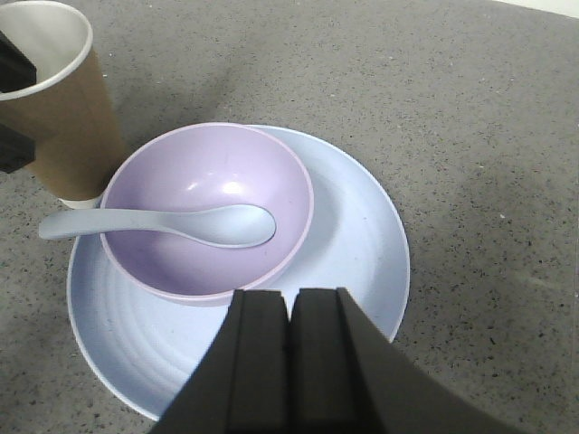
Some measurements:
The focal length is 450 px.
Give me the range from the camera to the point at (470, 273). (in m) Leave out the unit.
0.323
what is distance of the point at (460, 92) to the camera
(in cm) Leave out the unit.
42.9
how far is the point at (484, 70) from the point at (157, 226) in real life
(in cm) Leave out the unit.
35.0
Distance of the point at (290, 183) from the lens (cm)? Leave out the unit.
31.3
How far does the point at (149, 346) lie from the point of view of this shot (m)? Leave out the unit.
0.283
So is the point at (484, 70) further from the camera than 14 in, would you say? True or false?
true
